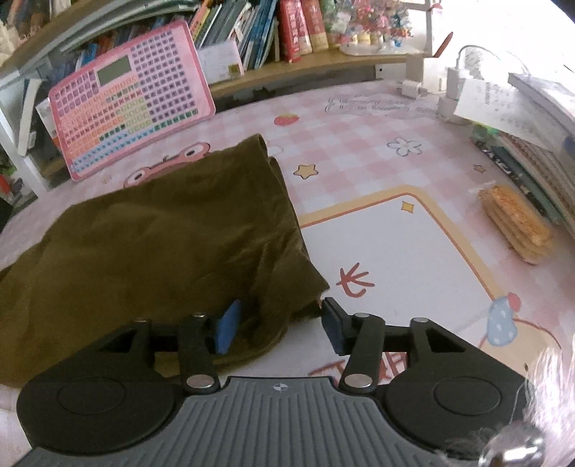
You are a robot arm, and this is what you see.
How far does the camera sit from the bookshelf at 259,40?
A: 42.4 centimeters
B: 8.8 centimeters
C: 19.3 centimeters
A
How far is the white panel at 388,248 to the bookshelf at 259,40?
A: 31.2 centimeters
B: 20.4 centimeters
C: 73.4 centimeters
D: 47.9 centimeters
D
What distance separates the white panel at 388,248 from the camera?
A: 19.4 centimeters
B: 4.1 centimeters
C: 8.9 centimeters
A
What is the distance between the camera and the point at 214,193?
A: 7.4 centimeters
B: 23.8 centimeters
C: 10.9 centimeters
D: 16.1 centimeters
B
